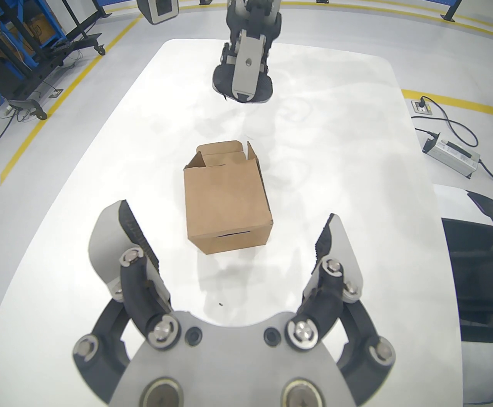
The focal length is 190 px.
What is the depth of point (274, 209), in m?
0.265
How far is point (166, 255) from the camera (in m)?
0.242
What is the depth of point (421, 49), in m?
1.447
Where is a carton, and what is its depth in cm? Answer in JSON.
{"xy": [228, 204], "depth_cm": 18.1}
